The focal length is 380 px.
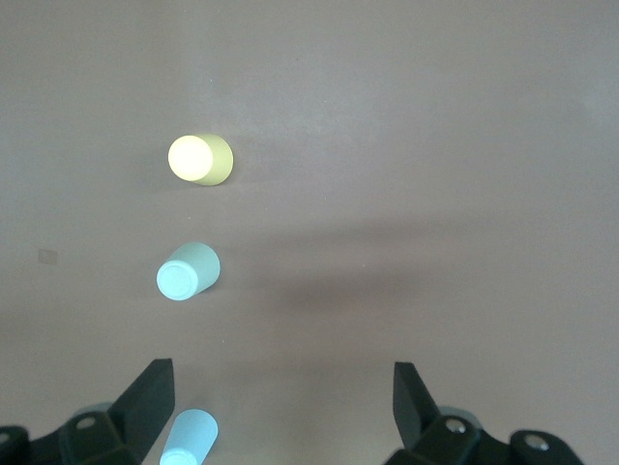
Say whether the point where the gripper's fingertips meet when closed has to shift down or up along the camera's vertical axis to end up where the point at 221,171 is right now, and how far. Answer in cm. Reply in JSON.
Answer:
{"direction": "up", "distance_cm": 14.6}

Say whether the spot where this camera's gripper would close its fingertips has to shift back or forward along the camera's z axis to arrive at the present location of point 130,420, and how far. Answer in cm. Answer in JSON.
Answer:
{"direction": "back", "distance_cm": 5.0}

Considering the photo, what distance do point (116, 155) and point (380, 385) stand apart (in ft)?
1.79

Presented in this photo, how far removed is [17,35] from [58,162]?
0.587 feet

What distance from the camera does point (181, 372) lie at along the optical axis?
24.01 inches

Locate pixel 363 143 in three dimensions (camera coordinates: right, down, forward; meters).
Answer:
(0.075, -0.131, 0.545)

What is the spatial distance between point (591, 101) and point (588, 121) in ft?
0.09

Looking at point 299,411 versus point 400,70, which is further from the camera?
point 299,411

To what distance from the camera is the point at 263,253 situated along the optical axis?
0.57 metres

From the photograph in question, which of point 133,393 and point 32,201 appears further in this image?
point 32,201

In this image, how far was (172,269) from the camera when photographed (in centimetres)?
49.3

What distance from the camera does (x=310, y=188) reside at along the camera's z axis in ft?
1.83

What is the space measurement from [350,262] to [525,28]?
411mm

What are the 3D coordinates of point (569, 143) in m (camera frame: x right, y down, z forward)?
(0.376, -0.132, 0.543)

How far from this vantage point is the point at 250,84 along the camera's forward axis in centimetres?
53.4

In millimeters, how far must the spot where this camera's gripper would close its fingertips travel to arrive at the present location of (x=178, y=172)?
377

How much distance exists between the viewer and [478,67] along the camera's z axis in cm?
52.6

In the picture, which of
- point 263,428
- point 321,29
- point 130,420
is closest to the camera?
point 130,420

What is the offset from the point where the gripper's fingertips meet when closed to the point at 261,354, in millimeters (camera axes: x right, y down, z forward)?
(-70, 134, 439)

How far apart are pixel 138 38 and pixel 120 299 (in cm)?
39.1

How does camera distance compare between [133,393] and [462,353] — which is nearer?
[133,393]

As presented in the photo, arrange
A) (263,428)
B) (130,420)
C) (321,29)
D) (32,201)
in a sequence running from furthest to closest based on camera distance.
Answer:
(263,428)
(32,201)
(321,29)
(130,420)

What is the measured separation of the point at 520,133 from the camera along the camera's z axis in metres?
0.54

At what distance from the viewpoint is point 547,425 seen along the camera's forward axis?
61.9cm

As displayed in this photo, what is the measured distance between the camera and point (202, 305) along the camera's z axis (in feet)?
1.94

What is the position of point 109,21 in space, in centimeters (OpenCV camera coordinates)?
(-28.4, -29.8, 52.1)

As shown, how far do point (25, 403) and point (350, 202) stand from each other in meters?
0.63
